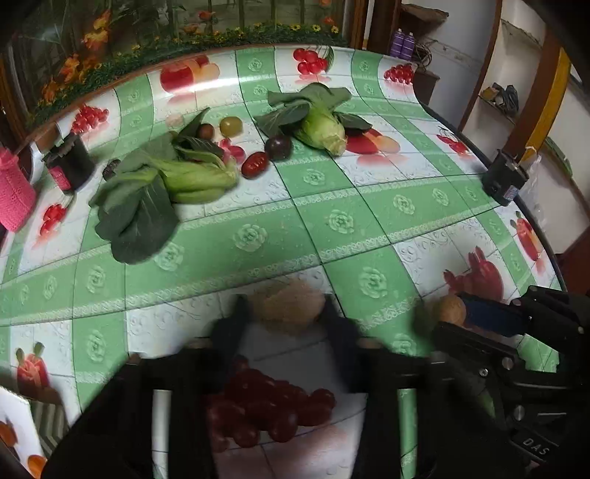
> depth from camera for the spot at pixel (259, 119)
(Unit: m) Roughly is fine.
About 0.22 meters.
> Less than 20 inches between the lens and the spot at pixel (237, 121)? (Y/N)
Y
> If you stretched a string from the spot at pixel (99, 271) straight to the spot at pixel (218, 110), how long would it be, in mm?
Roughly 250 millimeters in a straight line.
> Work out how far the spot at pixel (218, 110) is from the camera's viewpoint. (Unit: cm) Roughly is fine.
It's 27 centimeters away.
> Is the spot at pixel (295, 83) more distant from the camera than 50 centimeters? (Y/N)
N
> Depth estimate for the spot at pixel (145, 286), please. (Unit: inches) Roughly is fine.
Its depth is about 5 inches.
